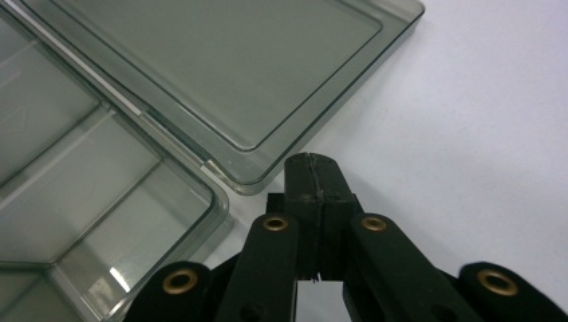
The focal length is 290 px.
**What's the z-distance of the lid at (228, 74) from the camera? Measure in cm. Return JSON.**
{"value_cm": 15.1}

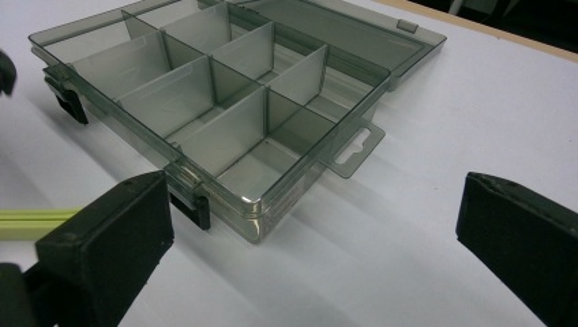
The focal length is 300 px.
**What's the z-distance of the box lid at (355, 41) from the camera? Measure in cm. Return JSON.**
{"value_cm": 28.9}

